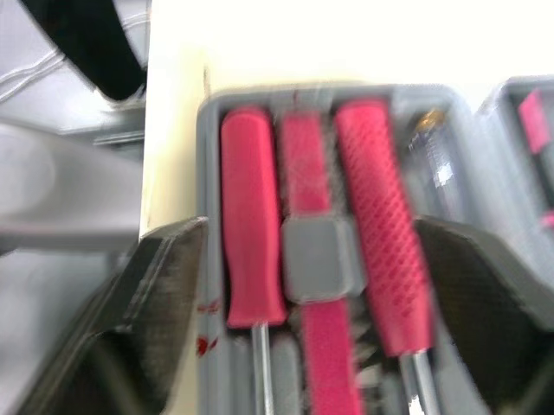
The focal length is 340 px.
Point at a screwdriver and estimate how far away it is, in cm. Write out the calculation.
Location: (248, 177)
Edge pixels: (227, 262), (279, 260)
Apparent span = √((279 − 227)² + (262 − 260)²) = 52 px
True span ≈ 1.9 cm
Depth = focal length × true span ÷ apparent span = 340 × 1.9 ÷ 52 = 12.4 cm
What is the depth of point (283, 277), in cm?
12.5
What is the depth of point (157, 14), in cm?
20.7
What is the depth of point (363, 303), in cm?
12.4
